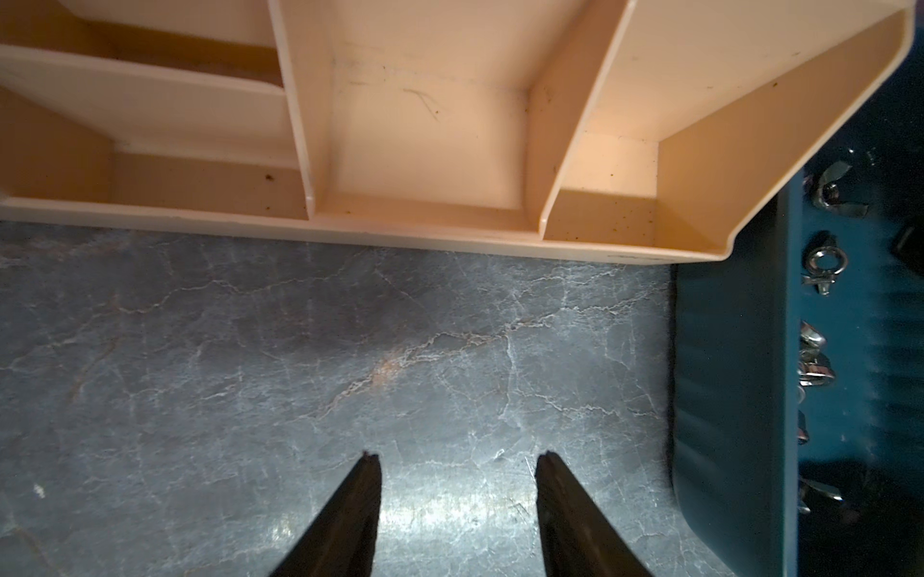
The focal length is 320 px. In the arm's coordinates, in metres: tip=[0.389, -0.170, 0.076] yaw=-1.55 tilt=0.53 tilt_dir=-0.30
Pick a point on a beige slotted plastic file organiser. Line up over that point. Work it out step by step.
Beige slotted plastic file organiser: pixel (556, 129)
Spot straight below the gripper: (434, 398)
Gap right in the image ≈ 0.035 m
Gap up in the image ≈ 0.099 m
Image right, in the arm's axes = (cos(yaw), sin(yaw)) = (cos(-1.55), sin(-1.55)) = (0.021, -1.000)
Image up, in the arm's axes = (-sin(yaw), cos(yaw)) = (1.000, 0.021)
Move = gap right * image right + gap up * image up = 0.035 * (0.021, -1.000) + 0.099 * (1.000, 0.021) = (0.100, -0.033) m
Goal = tip + move = (0.389, -0.170) + (0.100, -0.033) = (0.489, -0.203) m
Distance to move = sqrt(0.100^2 + (-0.033)^2) = 0.105 m
Lined up before the move (within 0.02 m)? 0.105 >= 0.02, so no
